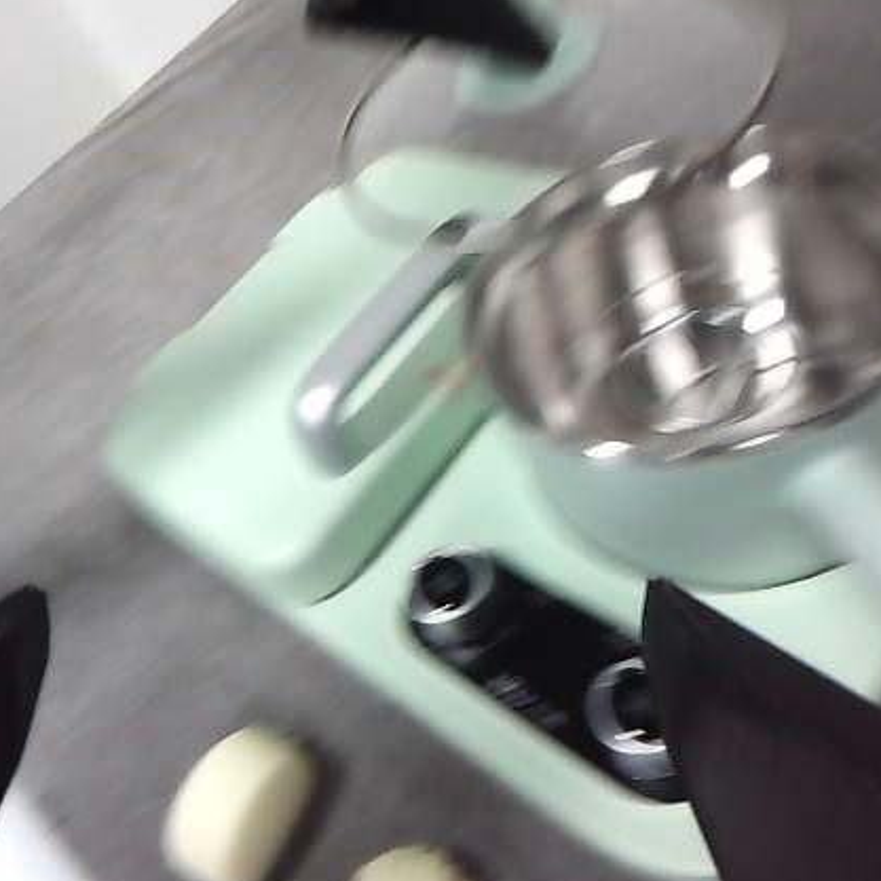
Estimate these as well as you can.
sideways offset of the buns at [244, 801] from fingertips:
0.04 m left
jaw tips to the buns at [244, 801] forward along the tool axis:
0.19 m
